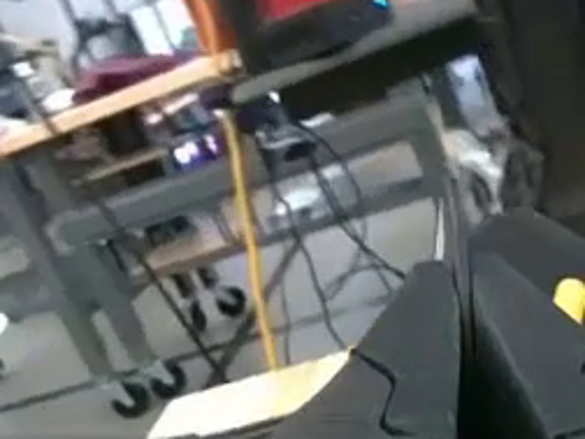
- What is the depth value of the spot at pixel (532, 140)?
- ~39.0 cm.
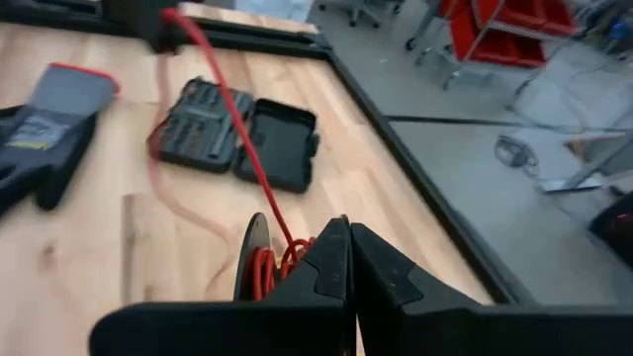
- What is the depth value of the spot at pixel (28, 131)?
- ~30.8 cm.
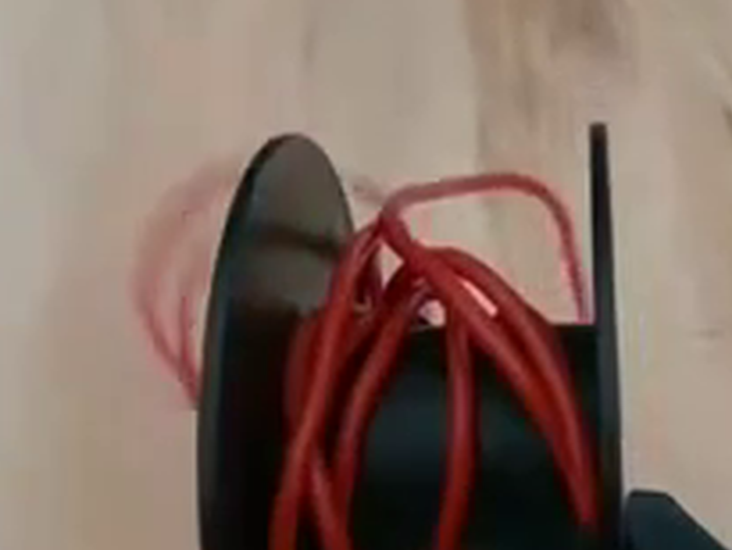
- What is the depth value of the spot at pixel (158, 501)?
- ~20.5 cm.
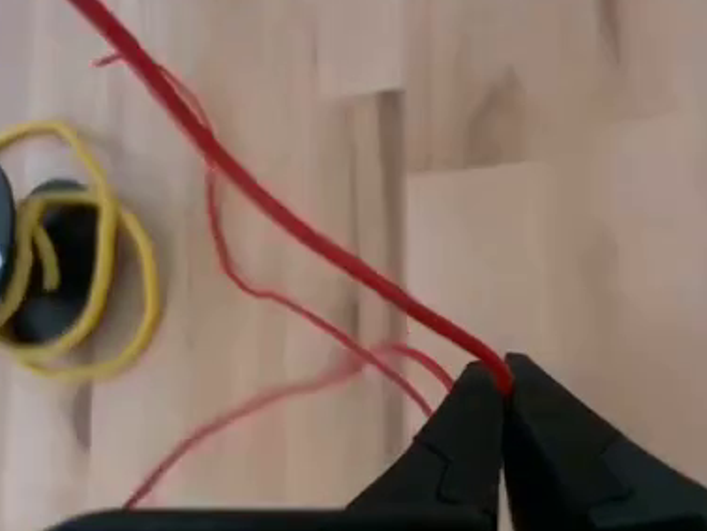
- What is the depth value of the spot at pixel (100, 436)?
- ~24.3 cm.
